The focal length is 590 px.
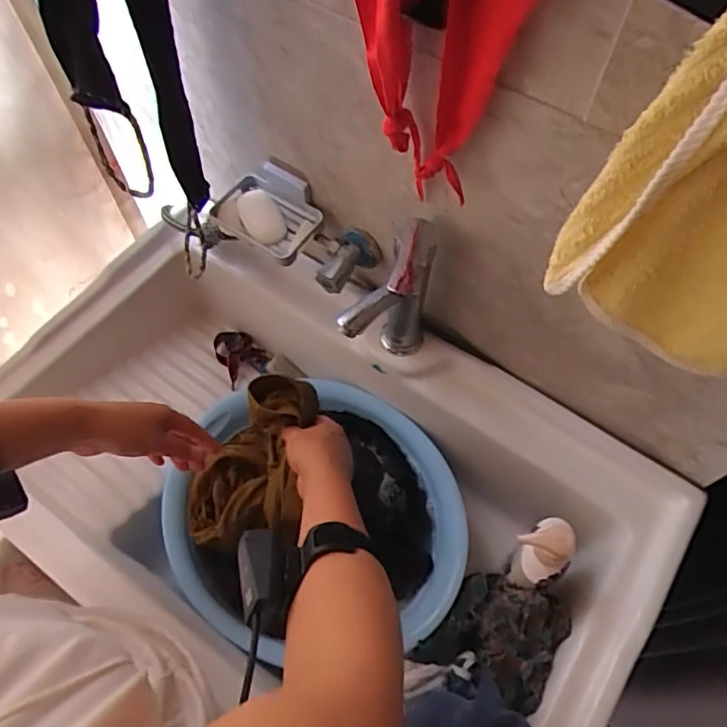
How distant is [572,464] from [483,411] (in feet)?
0.399

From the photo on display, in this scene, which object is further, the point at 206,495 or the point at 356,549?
the point at 206,495

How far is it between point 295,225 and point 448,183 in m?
0.248

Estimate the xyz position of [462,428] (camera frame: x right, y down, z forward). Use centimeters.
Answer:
(12.8, 8.4, 77.0)

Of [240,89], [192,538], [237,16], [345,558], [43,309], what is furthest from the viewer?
[43,309]

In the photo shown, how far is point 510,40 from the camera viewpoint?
0.432 m

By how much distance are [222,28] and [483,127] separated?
29.8 centimetres

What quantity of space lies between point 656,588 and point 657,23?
53.8 centimetres

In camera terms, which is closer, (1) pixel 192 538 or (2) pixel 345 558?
(2) pixel 345 558

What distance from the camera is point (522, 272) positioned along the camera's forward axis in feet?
2.042

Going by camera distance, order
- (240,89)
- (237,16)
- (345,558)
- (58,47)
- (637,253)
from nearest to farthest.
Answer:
(637,253)
(345,558)
(58,47)
(237,16)
(240,89)

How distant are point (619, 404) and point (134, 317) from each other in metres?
0.688

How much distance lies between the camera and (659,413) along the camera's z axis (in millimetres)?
637

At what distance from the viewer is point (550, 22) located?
406 millimetres

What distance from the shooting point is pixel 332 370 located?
0.833m

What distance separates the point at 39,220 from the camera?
0.783 m

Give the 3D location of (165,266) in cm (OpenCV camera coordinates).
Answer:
(-30.1, -14.7, 90.4)

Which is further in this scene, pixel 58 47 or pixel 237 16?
pixel 237 16

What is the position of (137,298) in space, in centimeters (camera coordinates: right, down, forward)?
(-34.7, -10.0, 91.2)

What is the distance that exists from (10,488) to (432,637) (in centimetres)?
46.4

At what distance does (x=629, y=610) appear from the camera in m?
0.630

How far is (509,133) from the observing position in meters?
0.502

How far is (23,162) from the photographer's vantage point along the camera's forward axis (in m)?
0.715
